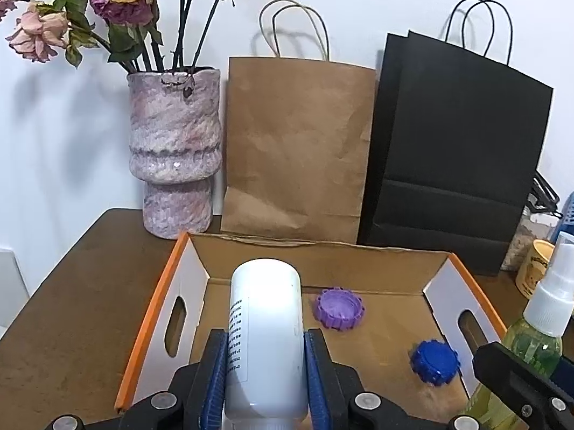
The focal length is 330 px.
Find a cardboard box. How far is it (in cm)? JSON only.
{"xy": [181, 320], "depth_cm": 29.9}
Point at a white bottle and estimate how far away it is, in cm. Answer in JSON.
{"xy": [265, 336], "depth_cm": 10.8}
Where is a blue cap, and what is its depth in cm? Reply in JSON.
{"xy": [434, 361], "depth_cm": 29.1}
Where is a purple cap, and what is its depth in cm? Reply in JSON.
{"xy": [340, 309], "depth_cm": 34.4}
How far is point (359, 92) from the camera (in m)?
0.40
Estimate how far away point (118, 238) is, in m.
0.46
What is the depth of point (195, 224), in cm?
47.2
